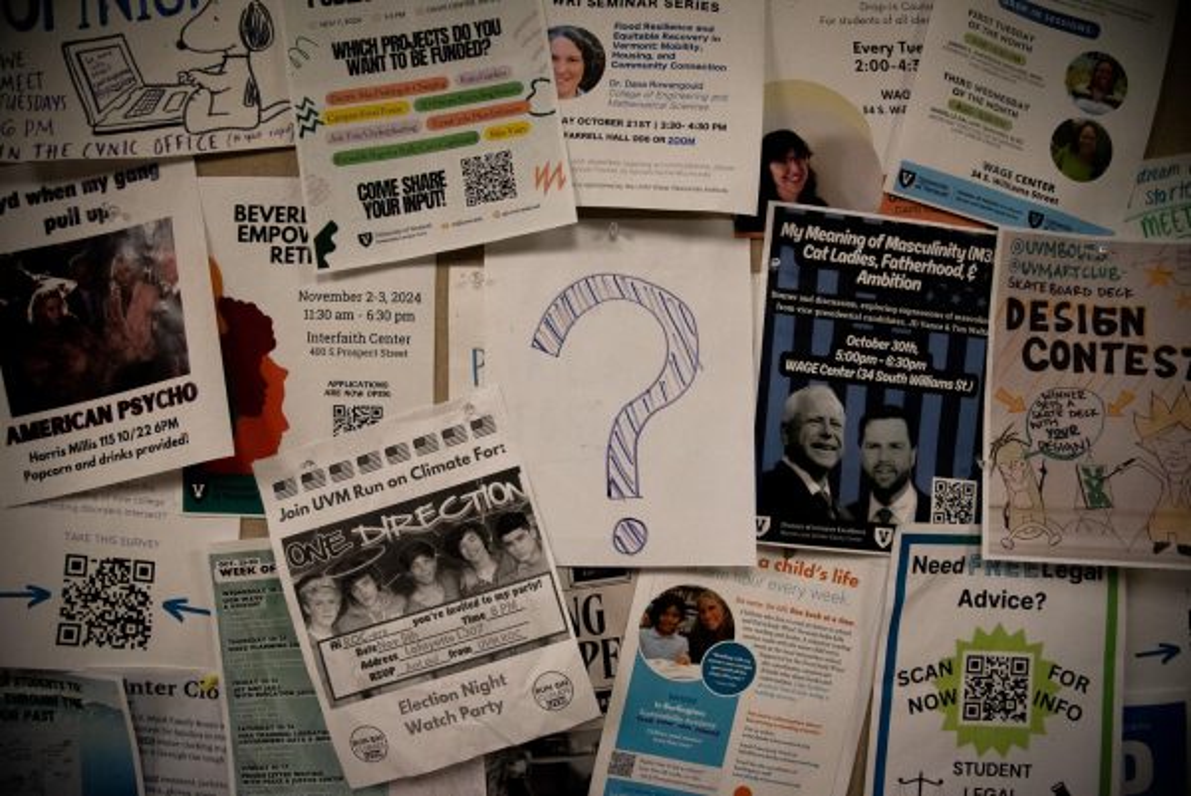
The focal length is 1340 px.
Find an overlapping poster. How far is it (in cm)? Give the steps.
Position in the image: (423, 590)
Edges: (376, 431), (471, 757)
Span in pixels = sqrt((471 - 376)**2 + (757 - 431)**2) = 340 px
Real span ~ 27.4 cm
Distance = focal length * real span / span in pixels = 1340 * 27.4 / 340 = 108.0 cm
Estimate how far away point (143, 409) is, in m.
1.068
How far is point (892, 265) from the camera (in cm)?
107.3
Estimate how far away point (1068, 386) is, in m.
1.083
